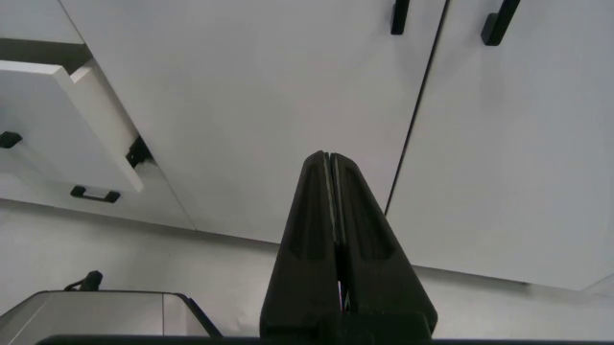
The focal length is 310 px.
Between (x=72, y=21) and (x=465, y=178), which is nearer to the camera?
(x=72, y=21)

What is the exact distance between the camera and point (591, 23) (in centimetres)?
27.1

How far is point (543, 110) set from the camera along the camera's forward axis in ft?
1.11

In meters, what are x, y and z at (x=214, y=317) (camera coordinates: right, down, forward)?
(-0.197, 0.309, 0.666)

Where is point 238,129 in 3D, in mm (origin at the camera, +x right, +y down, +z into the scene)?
(-94, -59, 431)

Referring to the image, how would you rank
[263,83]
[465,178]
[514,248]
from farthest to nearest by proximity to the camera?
[514,248] → [465,178] → [263,83]

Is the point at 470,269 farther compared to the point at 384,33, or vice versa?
the point at 470,269

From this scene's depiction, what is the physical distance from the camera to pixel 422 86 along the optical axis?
34.3 centimetres

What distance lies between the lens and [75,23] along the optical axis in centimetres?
34.4

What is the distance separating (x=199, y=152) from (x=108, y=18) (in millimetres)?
206

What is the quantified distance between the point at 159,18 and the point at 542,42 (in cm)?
37.5

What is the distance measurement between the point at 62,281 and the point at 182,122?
0.58m

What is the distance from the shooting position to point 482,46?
0.30 m

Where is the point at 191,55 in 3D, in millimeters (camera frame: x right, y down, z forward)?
(-130, -133, 351)

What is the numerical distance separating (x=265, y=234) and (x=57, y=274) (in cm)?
52.3

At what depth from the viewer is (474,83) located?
1.082 ft

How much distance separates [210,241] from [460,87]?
64.6 cm

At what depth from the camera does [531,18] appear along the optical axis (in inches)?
10.80

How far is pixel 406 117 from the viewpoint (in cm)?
37.5

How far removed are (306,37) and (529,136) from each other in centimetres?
28.2

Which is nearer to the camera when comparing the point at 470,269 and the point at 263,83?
the point at 263,83

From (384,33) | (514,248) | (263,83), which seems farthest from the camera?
(514,248)

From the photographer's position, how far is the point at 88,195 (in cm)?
63.0
